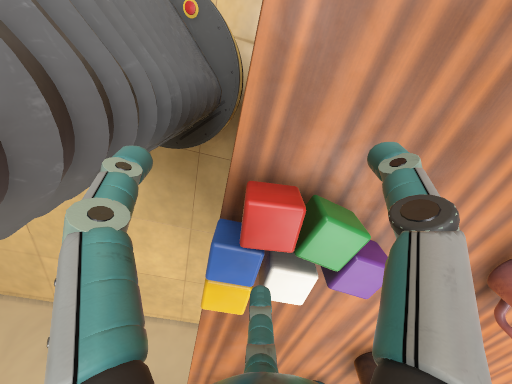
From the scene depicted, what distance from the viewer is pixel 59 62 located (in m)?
0.144

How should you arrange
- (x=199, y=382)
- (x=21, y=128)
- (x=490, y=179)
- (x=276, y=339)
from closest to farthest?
1. (x=21, y=128)
2. (x=490, y=179)
3. (x=276, y=339)
4. (x=199, y=382)

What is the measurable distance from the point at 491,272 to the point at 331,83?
0.367m

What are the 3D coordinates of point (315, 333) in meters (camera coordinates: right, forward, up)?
(0.114, 0.374, -0.271)

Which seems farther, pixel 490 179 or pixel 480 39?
pixel 490 179

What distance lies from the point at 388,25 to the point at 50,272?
2382 mm

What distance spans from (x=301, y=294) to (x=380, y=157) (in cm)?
20.1

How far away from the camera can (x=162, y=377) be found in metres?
1.506

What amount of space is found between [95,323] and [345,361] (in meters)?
0.562

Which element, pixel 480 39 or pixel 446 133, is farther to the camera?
pixel 446 133

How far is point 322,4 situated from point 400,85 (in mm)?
97

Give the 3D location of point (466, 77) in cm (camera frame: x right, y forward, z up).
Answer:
(18.7, 17.3, 10.2)

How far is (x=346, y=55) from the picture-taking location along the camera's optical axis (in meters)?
0.167

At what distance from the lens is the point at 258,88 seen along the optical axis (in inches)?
7.07

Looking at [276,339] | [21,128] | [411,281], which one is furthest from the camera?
[276,339]

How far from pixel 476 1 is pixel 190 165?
3.648ft

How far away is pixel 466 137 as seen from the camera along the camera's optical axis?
7.79 inches

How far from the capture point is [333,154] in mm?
208

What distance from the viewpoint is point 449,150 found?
0.670ft

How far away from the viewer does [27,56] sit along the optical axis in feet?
0.409

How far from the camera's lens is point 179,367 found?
1579 millimetres

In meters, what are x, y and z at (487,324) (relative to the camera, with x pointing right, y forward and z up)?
(0.418, 0.353, -0.239)
